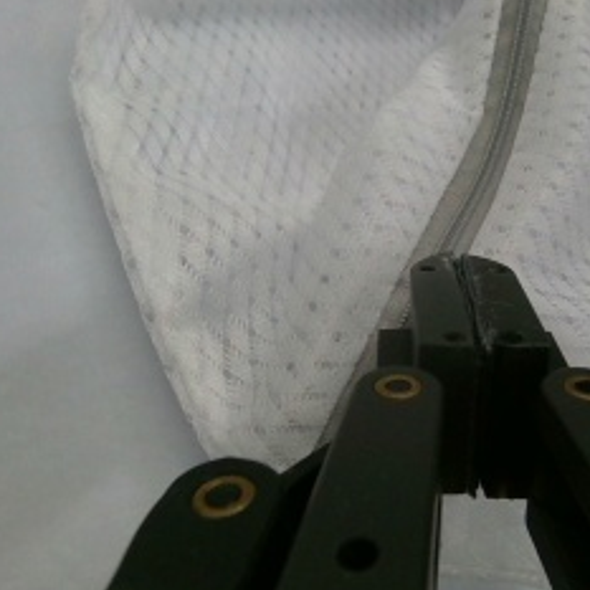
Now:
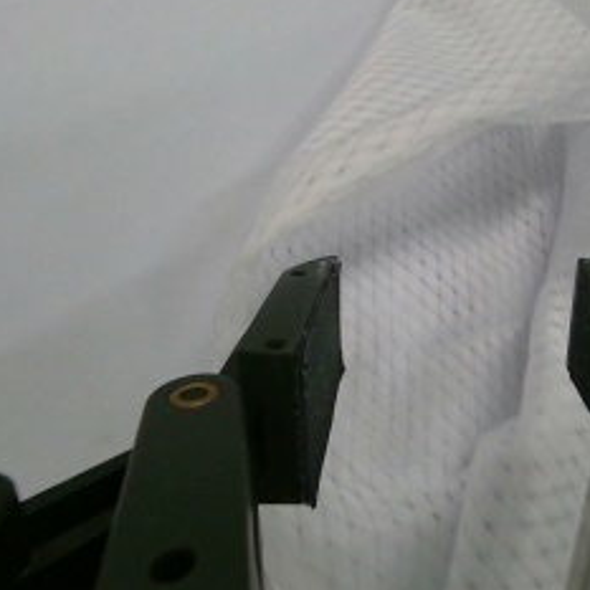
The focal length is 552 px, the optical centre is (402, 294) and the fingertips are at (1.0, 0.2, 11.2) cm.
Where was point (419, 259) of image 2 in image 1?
[317, 37]
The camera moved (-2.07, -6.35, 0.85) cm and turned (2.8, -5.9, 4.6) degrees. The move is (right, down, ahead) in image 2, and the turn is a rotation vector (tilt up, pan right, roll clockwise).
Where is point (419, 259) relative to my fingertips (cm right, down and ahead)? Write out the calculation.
Match in image 1: (317, 37)
Lens distortion: small
Without the rotation = (317, 37) rotated by (-2.8, 5.9, -4.6) degrees = (357, 77)
Disparity in y = 77 - 259 = -182 px
Pixels from centre = 77 - 294 = -217 px
Depth = (focal length * move down - pixels from centre * move ahead) / disparity = (552 * (-6.35) - (-217) * 0.85) / (-182) = (-3505.2 - (-184.45)) / (-182) = -3320.75 / (-182) = 18.2 cm
Right of the camera = (x - centre x) * depth / focal length = (419 - 402) * 18.2 / 552 = 0.6 cm
Down from the camera = (y - centre y) * depth / focal length = (259 - 294) * 18.2 / 552 = -1.2 cm
Offset = (right, down, depth) - fingertips = (0.6, -1.2, 18.2) - (1.0, 0.2, 11.2) = (-0.4, -1.4, 7.0) cm
If I closed now, would that point be between the fingertips? no
